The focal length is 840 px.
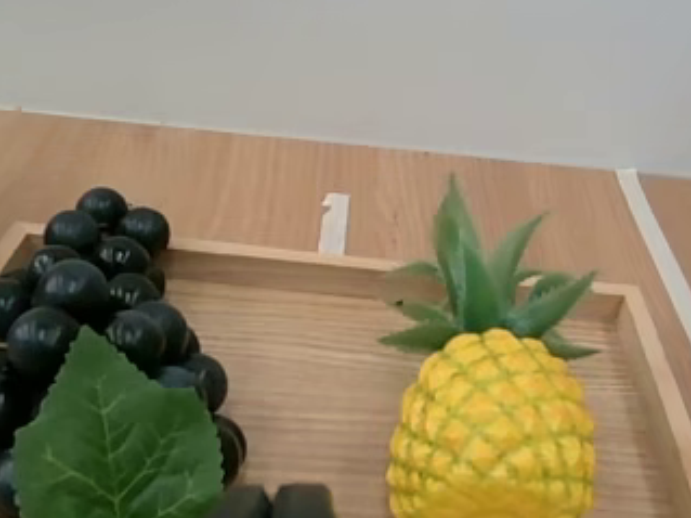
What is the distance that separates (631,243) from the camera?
423mm

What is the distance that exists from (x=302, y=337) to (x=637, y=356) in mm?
130

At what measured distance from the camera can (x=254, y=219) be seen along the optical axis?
0.413m

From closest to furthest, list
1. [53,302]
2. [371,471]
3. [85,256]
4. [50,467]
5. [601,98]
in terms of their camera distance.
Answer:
[50,467] → [53,302] → [371,471] → [85,256] → [601,98]

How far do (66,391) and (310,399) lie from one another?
104 millimetres

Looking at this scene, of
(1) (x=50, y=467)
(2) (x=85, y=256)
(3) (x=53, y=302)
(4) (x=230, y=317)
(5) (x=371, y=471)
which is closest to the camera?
(1) (x=50, y=467)

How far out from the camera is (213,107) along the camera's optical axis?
48.4 centimetres

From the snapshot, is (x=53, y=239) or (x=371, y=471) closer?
(x=371, y=471)

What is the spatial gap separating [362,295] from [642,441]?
124 millimetres

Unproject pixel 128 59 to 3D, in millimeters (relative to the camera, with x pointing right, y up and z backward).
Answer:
(-119, 110, -471)

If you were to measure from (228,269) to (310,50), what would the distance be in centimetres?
16.5

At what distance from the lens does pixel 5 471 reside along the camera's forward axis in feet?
0.738

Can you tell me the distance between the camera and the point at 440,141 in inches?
19.17

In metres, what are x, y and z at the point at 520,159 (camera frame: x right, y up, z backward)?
(0.102, 0.058, -0.490)

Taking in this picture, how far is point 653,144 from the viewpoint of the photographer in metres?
0.479

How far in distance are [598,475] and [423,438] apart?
8.7 centimetres

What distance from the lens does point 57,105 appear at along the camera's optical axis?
0.490 m

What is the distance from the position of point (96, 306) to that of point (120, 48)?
257 millimetres

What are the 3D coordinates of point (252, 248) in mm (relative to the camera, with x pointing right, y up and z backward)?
(-38, 4, -349)

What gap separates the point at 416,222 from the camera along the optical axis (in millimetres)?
424

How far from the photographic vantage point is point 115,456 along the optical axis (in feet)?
0.715

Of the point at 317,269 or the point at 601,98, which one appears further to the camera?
the point at 601,98

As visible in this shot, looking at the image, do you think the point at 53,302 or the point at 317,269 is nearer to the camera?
the point at 53,302
